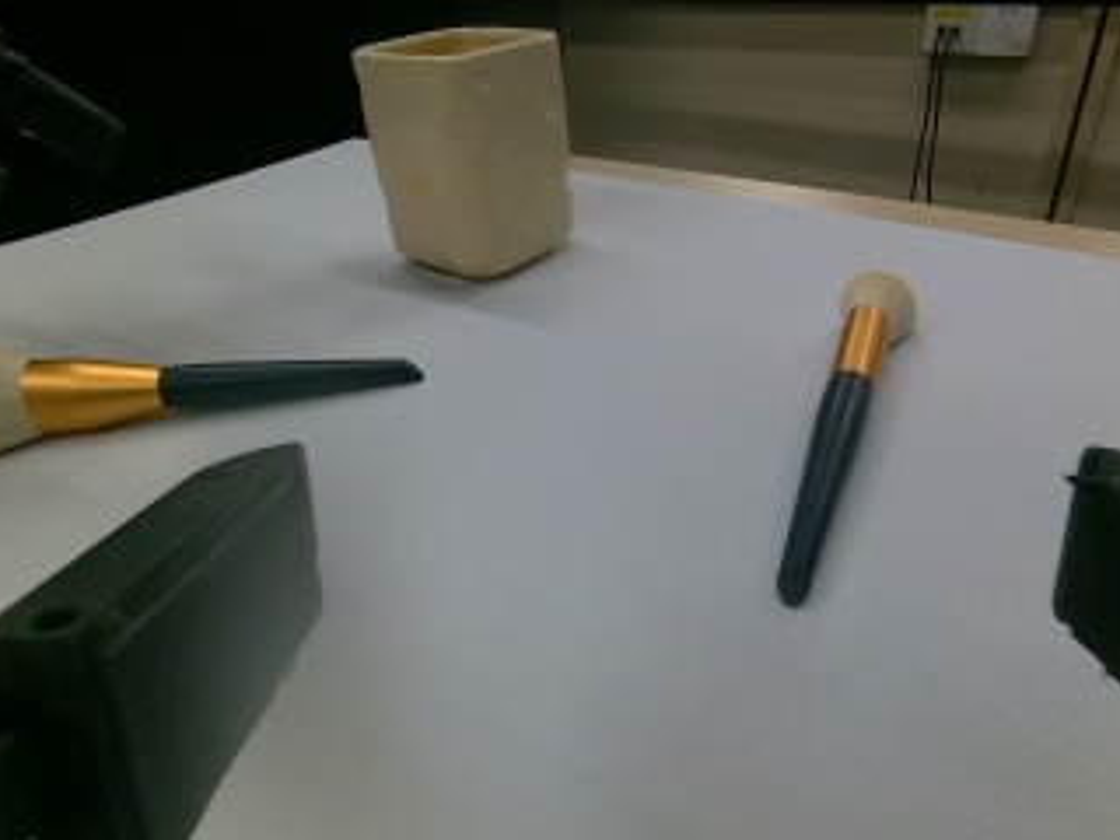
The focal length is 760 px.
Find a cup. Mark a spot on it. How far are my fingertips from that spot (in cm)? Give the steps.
Where the fingertips would meet: at (674, 463), depth ~ 11.2 cm
Cup: at (460, 85), depth ~ 33.6 cm
Ahead = object depth - fingertip depth = 33.6 - 11.2 = 22.4 cm
Right of the fingertips ~ -7.7 cm
Down from the fingertips ~ -15.4 cm
Distance = sqrt(ahead**2 + right**2 + down**2) = sqrt(22.4**2 + (-7.7)**2 + (-15.4)**2) = 28.3 cm
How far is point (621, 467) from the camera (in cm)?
25.7
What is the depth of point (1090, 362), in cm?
29.5
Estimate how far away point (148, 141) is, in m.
0.763
